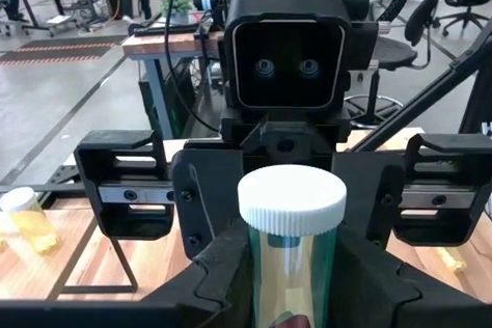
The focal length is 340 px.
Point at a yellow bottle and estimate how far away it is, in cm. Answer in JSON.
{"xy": [18, 201], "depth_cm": 28.2}
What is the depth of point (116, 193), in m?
0.157
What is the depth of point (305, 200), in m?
0.084
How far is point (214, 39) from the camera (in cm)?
141.6
